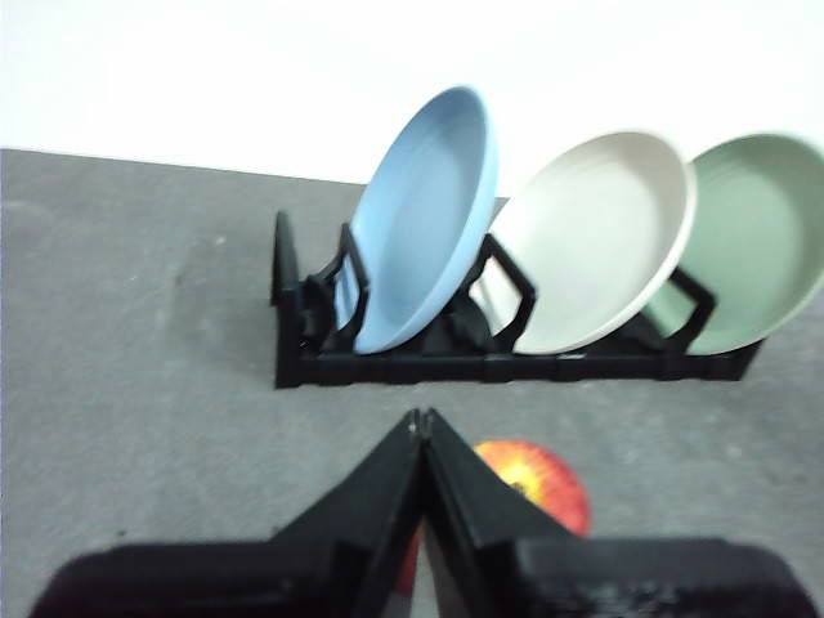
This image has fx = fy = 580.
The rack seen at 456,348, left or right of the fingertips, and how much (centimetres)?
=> Looks like 2.7 centimetres to the right.
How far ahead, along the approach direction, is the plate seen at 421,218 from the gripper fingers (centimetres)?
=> About 34.0 centimetres.
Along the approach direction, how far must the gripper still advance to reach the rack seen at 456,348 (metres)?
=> Roughly 0.322 metres.
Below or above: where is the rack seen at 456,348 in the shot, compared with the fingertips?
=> In the shot, the rack seen at 456,348 is above the fingertips.
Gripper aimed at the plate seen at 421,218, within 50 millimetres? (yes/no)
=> yes
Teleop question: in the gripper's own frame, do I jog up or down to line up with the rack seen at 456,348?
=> It's down.
